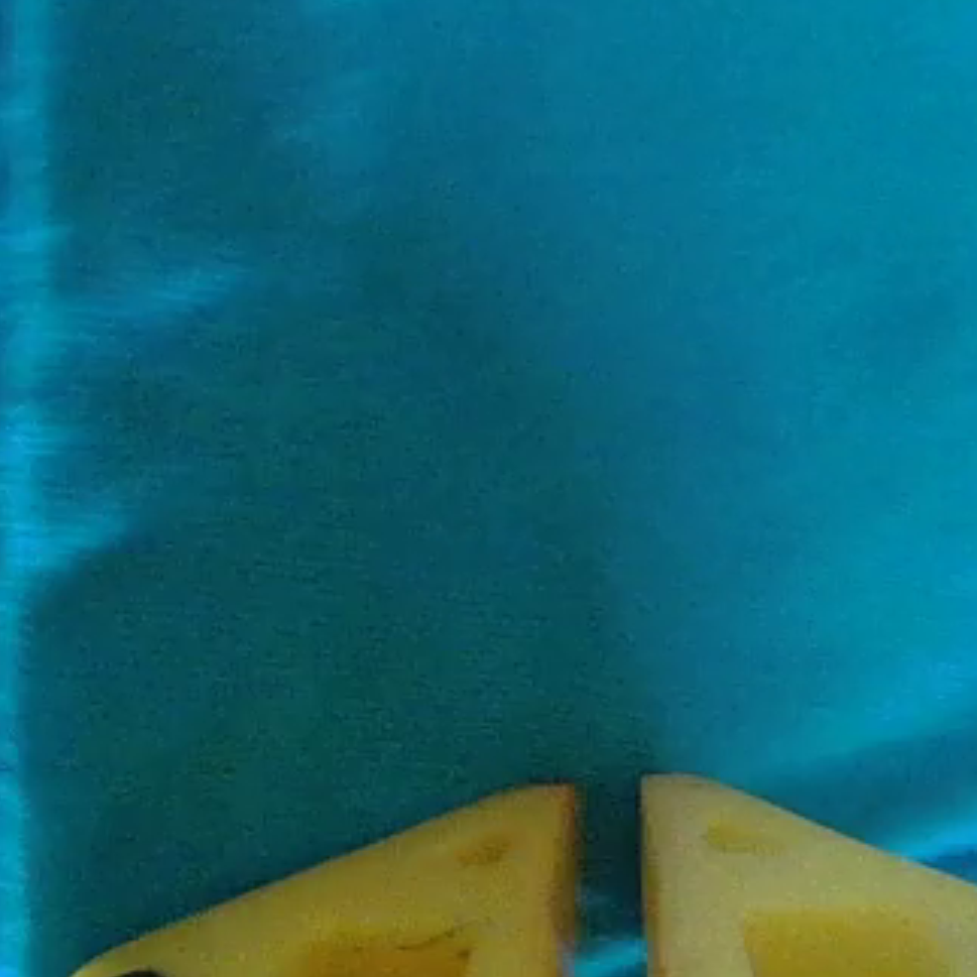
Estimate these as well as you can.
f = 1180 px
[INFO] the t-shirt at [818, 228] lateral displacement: Right 1.5 cm
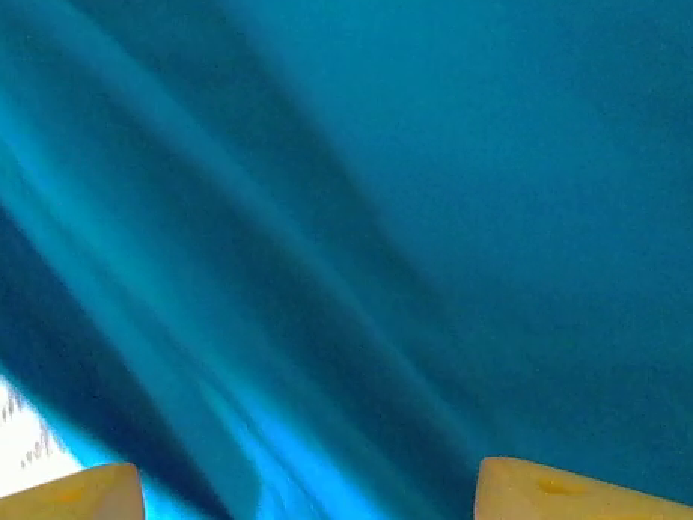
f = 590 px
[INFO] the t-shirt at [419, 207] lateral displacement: Right 3.1 cm
